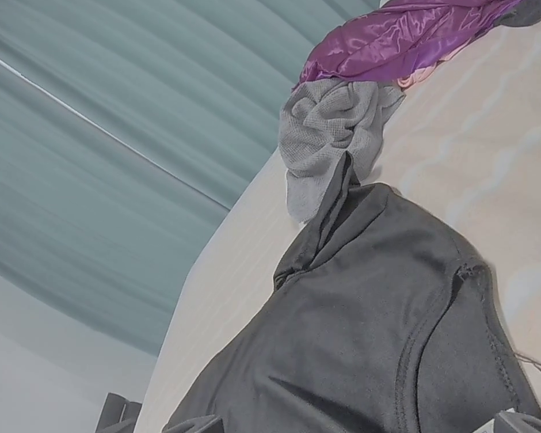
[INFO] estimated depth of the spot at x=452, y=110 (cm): 26
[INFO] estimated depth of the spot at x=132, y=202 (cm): 190
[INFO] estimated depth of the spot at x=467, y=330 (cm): 12
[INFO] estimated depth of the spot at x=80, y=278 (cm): 223
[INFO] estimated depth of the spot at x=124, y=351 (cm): 249
